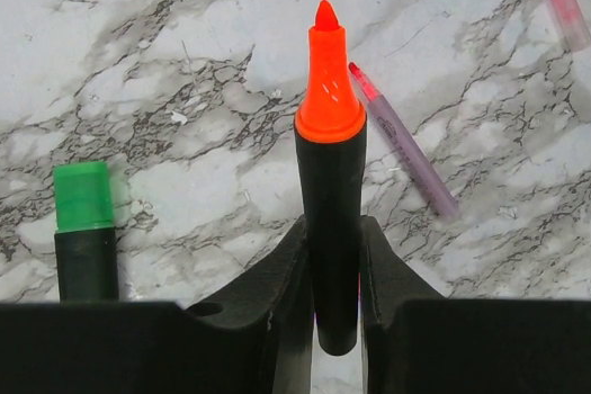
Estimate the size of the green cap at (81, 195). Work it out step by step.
Physical span ≈ 3.3 cm
Edge pixels: (78, 164), (86, 228)
Apparent span = √((86 − 78)² + (228 − 164)²) = 64 px
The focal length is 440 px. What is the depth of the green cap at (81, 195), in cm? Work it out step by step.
Distance = focal length × physical span / apparent span = 440 × 3.3 / 64 = 22.7 cm
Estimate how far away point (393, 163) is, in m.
0.252
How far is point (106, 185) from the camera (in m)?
0.225
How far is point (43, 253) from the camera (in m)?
0.227
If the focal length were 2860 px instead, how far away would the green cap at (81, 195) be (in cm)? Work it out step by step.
Distance = focal length × physical span / apparent span = 2860 × 3.3 / 64 = 147.5 cm
